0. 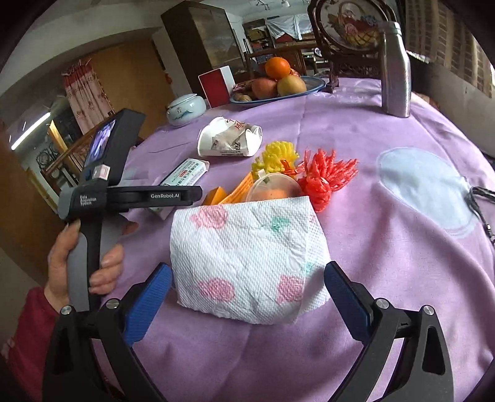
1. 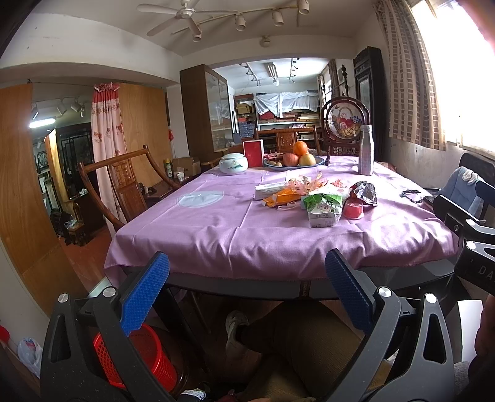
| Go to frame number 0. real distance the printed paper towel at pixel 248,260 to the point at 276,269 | 2 centimeters |
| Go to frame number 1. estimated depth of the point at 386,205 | 40 centimeters |
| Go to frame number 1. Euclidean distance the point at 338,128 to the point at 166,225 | 86 centimeters |
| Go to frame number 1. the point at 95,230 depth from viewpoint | 240 centimeters |
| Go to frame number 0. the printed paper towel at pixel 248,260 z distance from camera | 11 centimeters |
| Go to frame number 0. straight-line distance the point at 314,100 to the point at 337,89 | 14 centimeters |
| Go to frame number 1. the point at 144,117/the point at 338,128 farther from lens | The point at 144,117 |
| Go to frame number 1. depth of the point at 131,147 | 189 centimeters |
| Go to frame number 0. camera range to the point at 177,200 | 16 centimeters |
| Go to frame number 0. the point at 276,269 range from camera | 11 centimeters |
